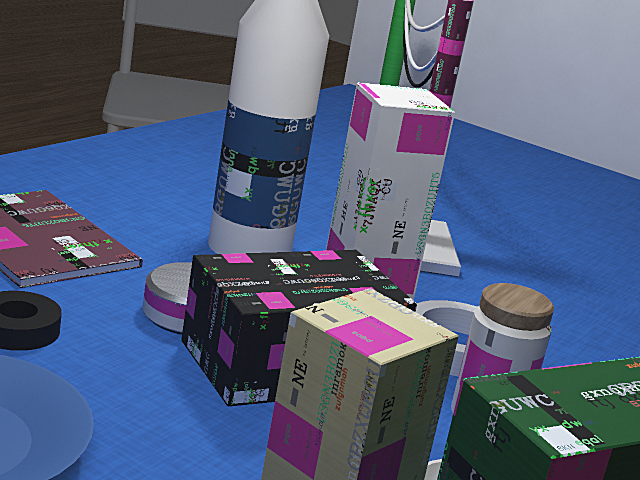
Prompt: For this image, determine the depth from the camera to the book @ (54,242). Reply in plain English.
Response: Along the camera's viewing axis, the book @ (54,242) is 108.4cm out.

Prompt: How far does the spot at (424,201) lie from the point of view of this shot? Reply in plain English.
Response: Judging by eye, the spot at (424,201) is 103.0cm from the camera.

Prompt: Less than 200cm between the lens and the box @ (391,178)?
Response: Yes.

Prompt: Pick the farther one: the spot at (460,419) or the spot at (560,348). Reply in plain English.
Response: Ranking the spot at (460,419) and the spot at (560,348) by depth, the farther comes out as the spot at (560,348).

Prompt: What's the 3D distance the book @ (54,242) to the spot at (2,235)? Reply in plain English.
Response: Taking depth into account, the book @ (54,242) and the spot at (2,235) are 4.9cm apart.

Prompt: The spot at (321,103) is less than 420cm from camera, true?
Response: Yes.

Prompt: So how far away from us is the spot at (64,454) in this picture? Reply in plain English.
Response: The depth of the spot at (64,454) is 75.3cm.

